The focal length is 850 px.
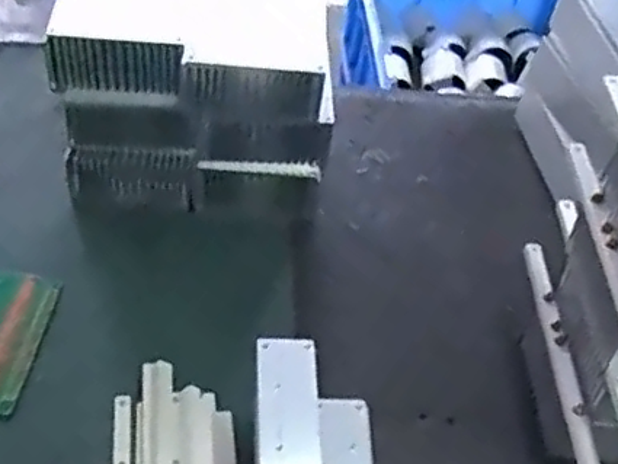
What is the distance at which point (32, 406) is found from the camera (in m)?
0.676

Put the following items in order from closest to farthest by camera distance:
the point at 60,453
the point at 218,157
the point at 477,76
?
the point at 60,453 < the point at 218,157 < the point at 477,76

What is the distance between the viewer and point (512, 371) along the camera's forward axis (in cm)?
75.7

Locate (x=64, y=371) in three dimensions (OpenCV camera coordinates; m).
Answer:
(-0.205, 0.117, 0.697)

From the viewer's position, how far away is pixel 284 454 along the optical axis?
0.535 meters

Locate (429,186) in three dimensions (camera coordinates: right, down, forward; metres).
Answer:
(0.130, -0.049, 0.926)

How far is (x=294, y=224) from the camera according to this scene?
0.839 meters

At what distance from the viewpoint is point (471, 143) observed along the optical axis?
39.38 inches

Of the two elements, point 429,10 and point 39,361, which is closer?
point 39,361

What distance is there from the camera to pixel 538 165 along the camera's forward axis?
0.960 meters

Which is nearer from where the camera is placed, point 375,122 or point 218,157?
point 218,157

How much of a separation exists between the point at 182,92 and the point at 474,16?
3.875ft

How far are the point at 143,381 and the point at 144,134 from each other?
0.247 m

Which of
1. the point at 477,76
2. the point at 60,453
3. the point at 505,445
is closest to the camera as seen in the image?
the point at 60,453

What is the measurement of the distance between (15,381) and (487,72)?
1.221 m

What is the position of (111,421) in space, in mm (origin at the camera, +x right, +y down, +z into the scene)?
(-158, 151, 665)

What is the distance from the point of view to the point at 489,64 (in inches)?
66.16

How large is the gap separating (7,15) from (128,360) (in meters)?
2.303

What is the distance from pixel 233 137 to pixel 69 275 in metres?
0.201

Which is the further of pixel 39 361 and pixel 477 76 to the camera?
pixel 477 76

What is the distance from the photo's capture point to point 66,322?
73.4 centimetres

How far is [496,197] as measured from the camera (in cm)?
92.9

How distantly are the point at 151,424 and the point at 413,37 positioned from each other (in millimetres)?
1299
